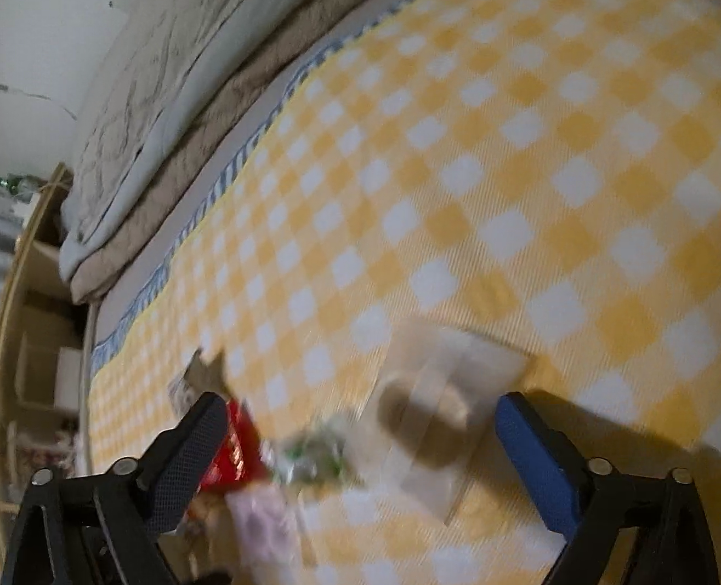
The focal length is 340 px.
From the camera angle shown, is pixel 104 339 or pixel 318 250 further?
pixel 104 339

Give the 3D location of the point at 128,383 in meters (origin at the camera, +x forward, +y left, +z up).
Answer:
(0.406, 0.349, -0.135)

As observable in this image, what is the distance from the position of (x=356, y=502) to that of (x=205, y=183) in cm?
45.9

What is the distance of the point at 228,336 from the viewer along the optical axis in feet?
0.79

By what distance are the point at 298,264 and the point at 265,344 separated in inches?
2.21

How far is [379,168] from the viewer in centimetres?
18.0

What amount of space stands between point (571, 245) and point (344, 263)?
0.11 metres

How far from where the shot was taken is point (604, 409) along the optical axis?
8.5cm

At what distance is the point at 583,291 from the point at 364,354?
10.0cm

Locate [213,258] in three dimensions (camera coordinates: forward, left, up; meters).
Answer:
(0.287, 0.134, 0.031)

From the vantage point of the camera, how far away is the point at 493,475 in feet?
0.34

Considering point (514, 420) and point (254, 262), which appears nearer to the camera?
point (514, 420)

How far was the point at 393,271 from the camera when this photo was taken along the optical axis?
0.518 ft

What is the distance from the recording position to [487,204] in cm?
13.4

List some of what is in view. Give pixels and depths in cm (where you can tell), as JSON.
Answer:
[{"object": "green-and-white wrapper", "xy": [316, 455], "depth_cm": 14.5}, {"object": "wooden shelf", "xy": [37, 355]}]

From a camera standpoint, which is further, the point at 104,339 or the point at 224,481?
the point at 104,339

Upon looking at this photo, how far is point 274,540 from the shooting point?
16.2 cm

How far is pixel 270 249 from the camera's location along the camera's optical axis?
0.761 ft
